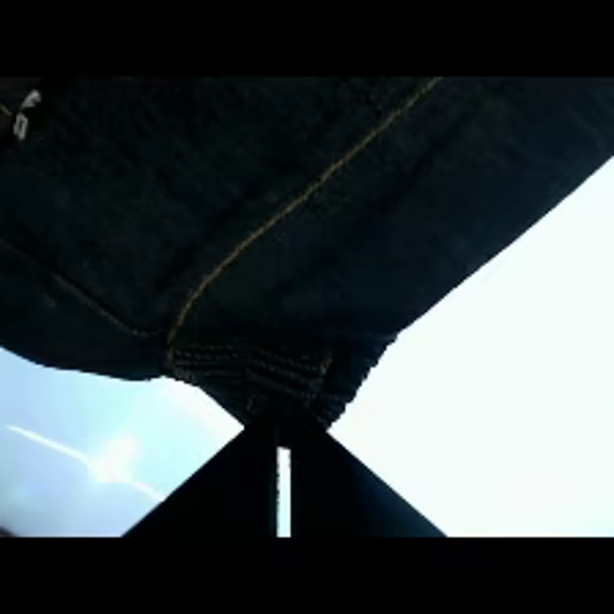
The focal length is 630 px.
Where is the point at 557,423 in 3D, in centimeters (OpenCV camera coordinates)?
(9.7, 2.7, 20.9)

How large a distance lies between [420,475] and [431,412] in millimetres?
24

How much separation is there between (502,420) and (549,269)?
5.2 centimetres

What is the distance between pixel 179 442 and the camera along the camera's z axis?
0.762ft

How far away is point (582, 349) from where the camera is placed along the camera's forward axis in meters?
0.202

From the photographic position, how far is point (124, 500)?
0.241 meters

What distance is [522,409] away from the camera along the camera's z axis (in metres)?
0.210

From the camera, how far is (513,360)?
0.207 metres

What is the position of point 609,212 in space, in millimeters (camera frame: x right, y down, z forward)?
(103, -39, 190)

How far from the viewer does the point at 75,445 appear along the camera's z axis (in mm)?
238

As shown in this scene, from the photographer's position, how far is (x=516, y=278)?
0.199 meters

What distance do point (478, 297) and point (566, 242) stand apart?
3.0cm

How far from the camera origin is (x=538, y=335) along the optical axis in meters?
0.203

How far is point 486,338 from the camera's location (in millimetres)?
206

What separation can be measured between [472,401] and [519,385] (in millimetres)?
16

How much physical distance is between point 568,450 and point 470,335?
52 millimetres

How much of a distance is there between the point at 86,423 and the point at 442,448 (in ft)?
0.427

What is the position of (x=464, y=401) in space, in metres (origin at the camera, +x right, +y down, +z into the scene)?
(0.067, 0.021, 0.213)
